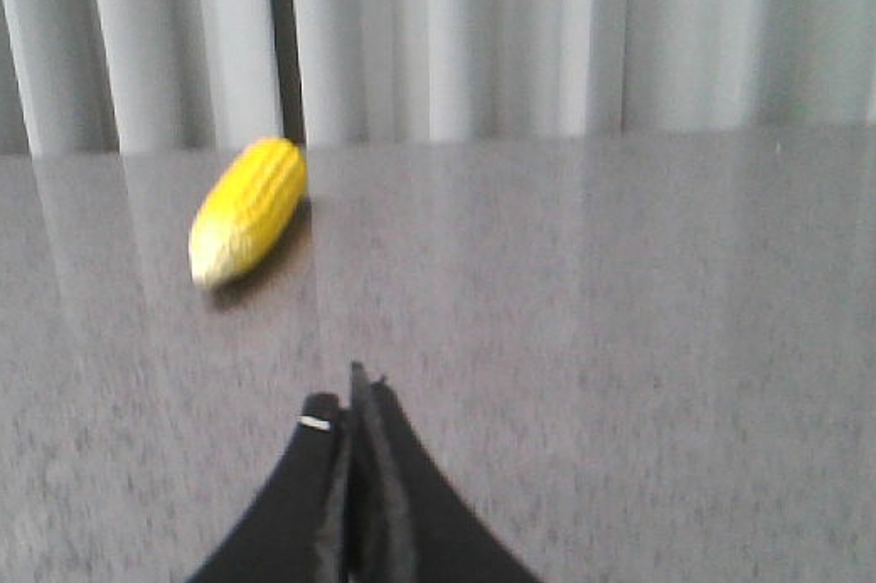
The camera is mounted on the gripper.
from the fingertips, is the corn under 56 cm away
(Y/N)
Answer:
Y
